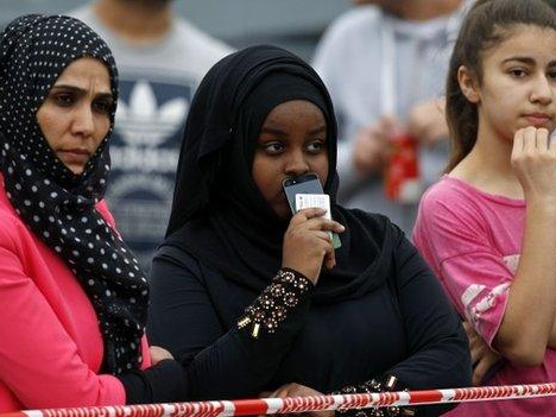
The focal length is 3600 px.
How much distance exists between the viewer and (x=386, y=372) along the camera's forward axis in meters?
7.62

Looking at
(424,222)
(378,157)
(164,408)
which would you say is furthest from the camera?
(378,157)

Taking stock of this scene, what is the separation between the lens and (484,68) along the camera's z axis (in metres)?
8.71

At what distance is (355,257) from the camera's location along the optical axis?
310 inches

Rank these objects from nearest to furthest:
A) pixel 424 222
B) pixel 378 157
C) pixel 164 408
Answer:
pixel 164 408 → pixel 424 222 → pixel 378 157

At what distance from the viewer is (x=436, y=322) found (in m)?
7.80

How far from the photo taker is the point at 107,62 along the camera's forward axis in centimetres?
746

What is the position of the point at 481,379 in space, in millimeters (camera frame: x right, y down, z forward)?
(472, 396, 8344)

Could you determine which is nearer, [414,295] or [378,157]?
[414,295]

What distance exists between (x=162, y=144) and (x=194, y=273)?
536 centimetres

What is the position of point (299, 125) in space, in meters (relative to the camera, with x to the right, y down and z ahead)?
(0.05, -0.18, 7.61)

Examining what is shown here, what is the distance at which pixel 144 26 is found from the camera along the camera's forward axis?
43.9ft

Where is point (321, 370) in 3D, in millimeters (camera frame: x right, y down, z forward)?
(91, 339, 7547)

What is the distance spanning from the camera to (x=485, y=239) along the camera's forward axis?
8.43 meters

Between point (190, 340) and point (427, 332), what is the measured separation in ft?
1.82

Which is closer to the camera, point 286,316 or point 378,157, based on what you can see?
point 286,316

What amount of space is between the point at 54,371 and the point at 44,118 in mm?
612

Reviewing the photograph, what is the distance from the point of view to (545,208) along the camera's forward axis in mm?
8180

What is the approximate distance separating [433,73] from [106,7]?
4.45ft

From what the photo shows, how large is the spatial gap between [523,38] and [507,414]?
3.12 feet

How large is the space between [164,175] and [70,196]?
5.78 metres

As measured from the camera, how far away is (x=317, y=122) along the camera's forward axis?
765 centimetres

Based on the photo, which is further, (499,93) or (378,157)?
(378,157)
